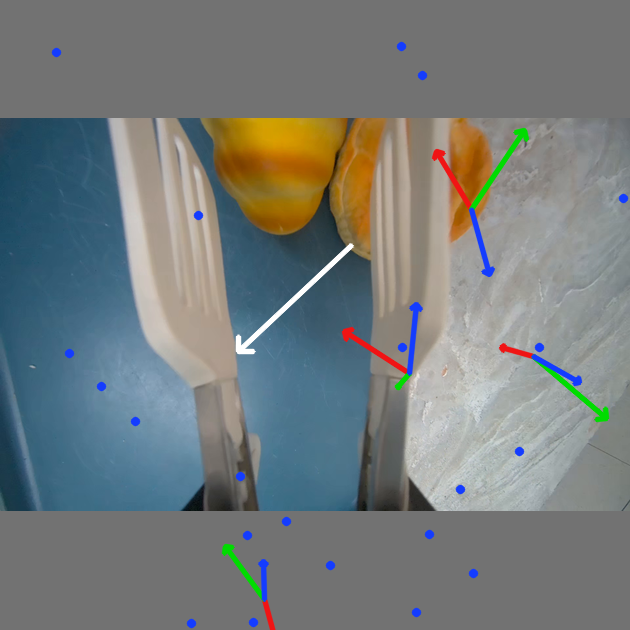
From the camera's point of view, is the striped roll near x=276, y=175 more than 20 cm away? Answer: no
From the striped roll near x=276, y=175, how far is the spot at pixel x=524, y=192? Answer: Measured point to point, the striped roll near x=276, y=175 and the spot at pixel x=524, y=192 are 22.4 cm apart.
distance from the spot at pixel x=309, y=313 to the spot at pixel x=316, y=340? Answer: Measured in 3D, the distance from the spot at pixel x=309, y=313 to the spot at pixel x=316, y=340 is 2.1 cm.
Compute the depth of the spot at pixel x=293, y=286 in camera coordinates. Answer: The distance between the lens and the spot at pixel x=293, y=286 is 15.2 cm.
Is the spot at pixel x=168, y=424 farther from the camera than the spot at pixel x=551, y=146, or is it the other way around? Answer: Checking the spot at pixel x=168, y=424 against the spot at pixel x=551, y=146, the farther from the camera turns out to be the spot at pixel x=551, y=146.
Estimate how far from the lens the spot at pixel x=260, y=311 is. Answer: The estimated depth of the spot at pixel x=260, y=311 from the camera is 15.0 cm.
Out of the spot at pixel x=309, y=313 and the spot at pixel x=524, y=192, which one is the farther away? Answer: Between the spot at pixel x=309, y=313 and the spot at pixel x=524, y=192, the object deeper in the scene is the spot at pixel x=524, y=192.
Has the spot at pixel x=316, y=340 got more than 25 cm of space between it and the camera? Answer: no
